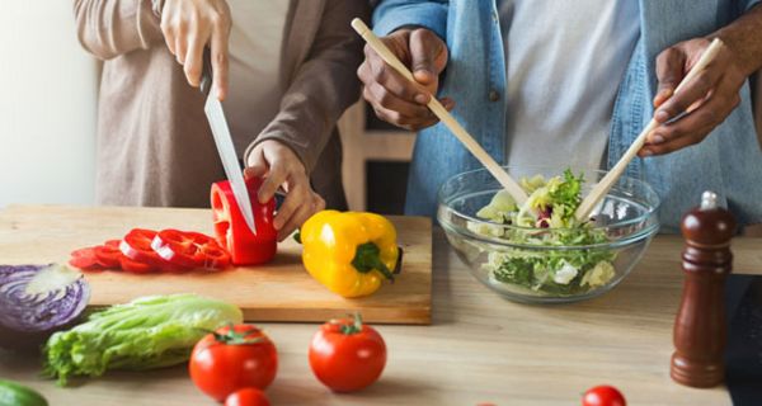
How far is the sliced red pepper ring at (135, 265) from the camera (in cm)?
169.7
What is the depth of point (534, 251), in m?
1.571
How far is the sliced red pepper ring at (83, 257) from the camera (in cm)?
171.5
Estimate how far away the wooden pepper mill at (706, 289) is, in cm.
130.8
